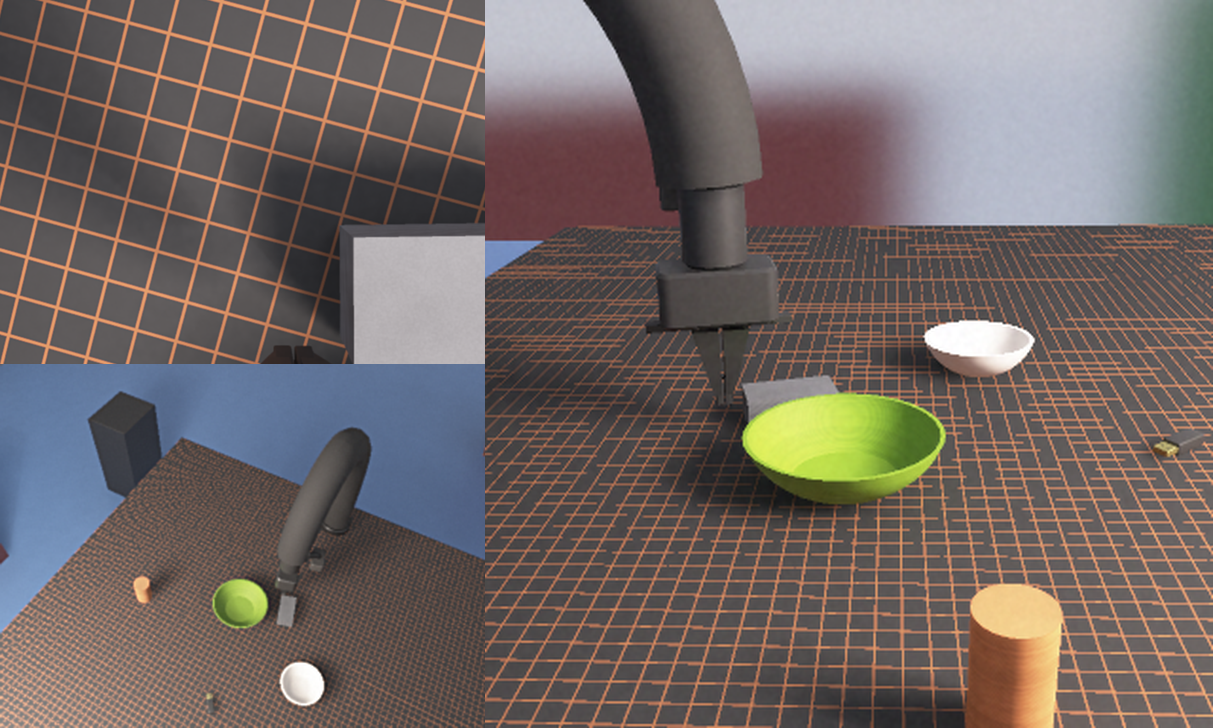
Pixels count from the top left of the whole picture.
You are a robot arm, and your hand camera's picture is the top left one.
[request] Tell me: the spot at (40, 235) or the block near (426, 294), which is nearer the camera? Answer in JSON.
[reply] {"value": "block near (426, 294)"}
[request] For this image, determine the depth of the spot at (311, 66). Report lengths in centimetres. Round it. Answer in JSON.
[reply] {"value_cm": 15}
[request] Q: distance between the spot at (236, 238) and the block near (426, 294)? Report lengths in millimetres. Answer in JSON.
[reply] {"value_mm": 59}
